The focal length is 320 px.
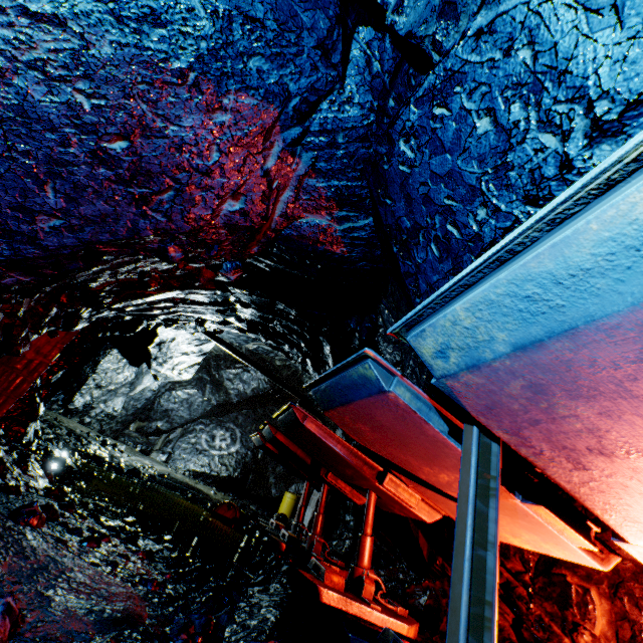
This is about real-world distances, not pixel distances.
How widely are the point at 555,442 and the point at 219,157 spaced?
2607 mm

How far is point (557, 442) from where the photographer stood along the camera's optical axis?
1677 mm

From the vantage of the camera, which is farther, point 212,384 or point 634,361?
point 212,384

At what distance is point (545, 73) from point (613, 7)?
0.18 metres

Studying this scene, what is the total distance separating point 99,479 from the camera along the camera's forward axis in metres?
6.94

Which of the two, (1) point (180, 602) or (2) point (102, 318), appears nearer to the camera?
(1) point (180, 602)

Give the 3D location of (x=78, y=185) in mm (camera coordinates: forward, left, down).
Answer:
(1988, 1501, -842)

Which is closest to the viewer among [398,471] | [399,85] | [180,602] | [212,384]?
[399,85]

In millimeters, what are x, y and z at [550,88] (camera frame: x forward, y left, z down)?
(1034, -735, -748)

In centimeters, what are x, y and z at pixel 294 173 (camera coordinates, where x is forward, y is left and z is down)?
(247, 20, -114)

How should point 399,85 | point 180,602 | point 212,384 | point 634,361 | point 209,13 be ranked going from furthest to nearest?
point 212,384
point 180,602
point 399,85
point 209,13
point 634,361

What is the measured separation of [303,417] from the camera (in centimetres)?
536

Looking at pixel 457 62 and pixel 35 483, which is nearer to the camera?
pixel 457 62

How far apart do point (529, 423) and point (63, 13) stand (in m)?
2.98

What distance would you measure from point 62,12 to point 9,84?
0.44 m

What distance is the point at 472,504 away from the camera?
73.5 inches

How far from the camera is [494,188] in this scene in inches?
51.0

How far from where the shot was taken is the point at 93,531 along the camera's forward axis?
11.5 ft

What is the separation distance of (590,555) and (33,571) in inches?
178

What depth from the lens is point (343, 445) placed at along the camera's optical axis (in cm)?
530

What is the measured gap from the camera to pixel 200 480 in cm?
1424

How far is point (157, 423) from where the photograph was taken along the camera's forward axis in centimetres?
1512

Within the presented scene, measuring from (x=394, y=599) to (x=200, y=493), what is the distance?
7.51 metres
